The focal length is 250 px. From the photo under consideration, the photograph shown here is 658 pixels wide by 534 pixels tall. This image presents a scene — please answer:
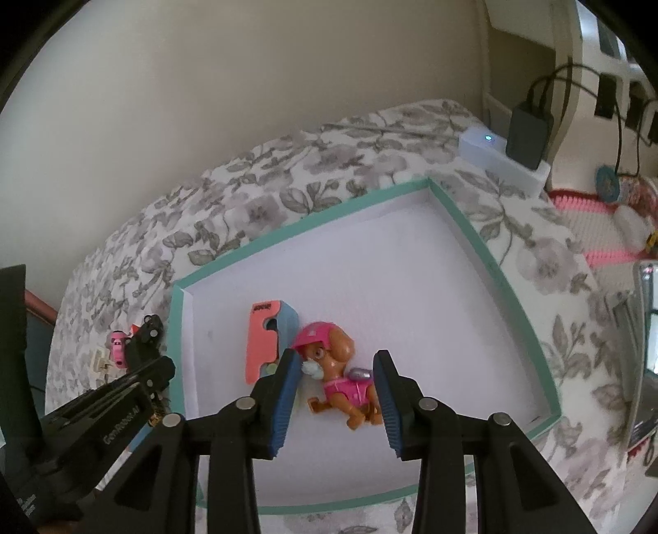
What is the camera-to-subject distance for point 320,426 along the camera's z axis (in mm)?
170

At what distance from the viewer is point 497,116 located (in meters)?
0.318

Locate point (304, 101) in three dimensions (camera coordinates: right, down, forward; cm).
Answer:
(-5.3, -34.0, 36.3)

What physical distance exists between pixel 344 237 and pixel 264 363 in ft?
0.447

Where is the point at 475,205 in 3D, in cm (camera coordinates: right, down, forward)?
(14.5, -8.6, 22.0)

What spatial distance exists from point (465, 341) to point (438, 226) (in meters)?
0.109

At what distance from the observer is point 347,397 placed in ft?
0.499

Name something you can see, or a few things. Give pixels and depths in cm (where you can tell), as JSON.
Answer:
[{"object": "pink mat", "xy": [588, 222]}, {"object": "pink-clad toy dog", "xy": [341, 382], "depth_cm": 15.6}, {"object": "white power box", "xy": [494, 152], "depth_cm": 21.1}, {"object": "teal-rimmed white tray", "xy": [313, 224], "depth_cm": 23.2}]

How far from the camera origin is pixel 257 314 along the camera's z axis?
203mm

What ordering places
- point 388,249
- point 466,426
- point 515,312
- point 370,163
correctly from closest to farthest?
1. point 466,426
2. point 515,312
3. point 388,249
4. point 370,163

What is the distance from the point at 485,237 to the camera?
202 millimetres

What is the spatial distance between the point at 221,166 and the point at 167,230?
0.154 meters

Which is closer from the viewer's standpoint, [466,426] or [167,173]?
[466,426]

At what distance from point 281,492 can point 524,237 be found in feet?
1.028

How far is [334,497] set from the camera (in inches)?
5.59

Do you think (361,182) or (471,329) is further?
(361,182)

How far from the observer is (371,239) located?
0.230 m

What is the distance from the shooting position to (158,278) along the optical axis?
311 millimetres
